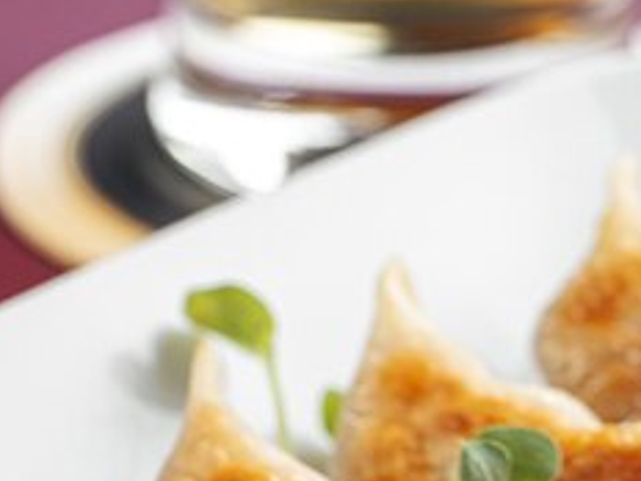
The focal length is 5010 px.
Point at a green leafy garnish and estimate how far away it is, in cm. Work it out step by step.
Position in the image: (244, 335)
Endpoints: (214, 288), (291, 449)
Size in the image = √((291 - 214)² + (449 - 288)²) = 178 px
Actual size ≈ 2.6 cm
Depth = focal length · actual size / size in the image = 5010 · 2.6 / 178 = 73.2 cm
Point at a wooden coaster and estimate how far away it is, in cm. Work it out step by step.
Position in the image: (62, 153)
Endpoints: (42, 255), (100, 37)
Size in the image = √((100 - 42)² + (255 - 37)²) = 226 px
Actual size ≈ 4.1 cm
Depth = focal length · actual size / size in the image = 5010 · 4.1 / 226 = 90.9 cm
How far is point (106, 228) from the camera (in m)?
0.870
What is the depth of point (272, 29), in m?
0.871
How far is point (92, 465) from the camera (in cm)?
72.0
